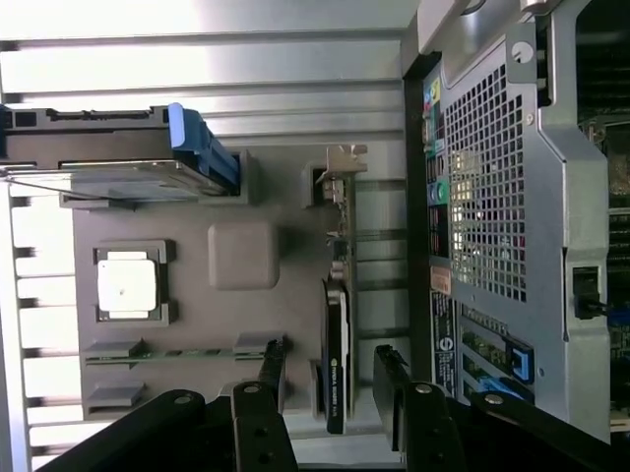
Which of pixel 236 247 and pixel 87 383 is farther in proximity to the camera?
pixel 87 383

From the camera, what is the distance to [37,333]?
1.004 ft

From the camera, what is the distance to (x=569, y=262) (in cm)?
14.3

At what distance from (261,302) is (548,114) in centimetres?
22.5

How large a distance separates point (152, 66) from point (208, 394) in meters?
0.26

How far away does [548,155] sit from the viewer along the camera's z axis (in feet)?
0.49

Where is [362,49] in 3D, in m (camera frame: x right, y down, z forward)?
(0.038, -0.151, 0.304)

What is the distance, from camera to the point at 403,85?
0.29 m

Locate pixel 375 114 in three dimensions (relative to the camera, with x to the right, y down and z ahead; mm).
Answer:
(49, -100, 307)

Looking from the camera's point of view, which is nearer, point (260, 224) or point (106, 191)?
point (260, 224)

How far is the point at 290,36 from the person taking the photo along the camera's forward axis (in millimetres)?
302

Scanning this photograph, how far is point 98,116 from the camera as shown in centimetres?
14.9

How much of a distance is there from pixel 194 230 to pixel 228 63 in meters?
0.13

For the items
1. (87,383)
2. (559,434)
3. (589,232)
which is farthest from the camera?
(87,383)

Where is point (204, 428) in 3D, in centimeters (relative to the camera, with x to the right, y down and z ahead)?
(-2.7, 4.6, 9.3)

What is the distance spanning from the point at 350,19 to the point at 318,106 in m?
0.07

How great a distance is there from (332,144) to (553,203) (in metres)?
0.18

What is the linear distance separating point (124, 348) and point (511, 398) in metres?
0.26

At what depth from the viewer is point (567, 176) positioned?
141mm

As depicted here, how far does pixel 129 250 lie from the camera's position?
286 millimetres

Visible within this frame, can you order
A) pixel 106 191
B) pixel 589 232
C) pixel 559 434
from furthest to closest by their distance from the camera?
pixel 106 191 > pixel 589 232 > pixel 559 434

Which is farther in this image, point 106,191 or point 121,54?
point 121,54

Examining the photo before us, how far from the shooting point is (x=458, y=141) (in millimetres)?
234
